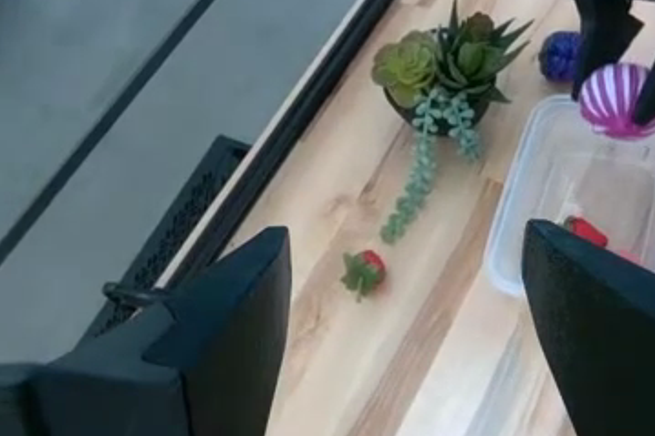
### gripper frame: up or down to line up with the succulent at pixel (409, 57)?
down

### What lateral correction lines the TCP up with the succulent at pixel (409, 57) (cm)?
4.1 centimetres right

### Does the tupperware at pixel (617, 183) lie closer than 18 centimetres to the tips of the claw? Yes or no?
no

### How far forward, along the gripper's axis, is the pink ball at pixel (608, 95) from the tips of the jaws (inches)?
10.8 inches

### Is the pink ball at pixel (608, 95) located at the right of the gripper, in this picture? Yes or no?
yes

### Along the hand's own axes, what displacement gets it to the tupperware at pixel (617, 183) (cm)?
20.7 centimetres right, 13.6 centimetres down, 34.5 centimetres forward

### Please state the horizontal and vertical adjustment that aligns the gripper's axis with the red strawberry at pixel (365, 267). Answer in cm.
0.2 centimetres right, 19.9 centimetres down

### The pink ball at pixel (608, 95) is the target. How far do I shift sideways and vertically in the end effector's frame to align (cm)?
15.7 centimetres right, 4.4 centimetres down

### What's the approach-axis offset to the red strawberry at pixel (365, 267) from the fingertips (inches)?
12.6 inches

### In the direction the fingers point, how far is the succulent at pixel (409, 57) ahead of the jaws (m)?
0.414 metres

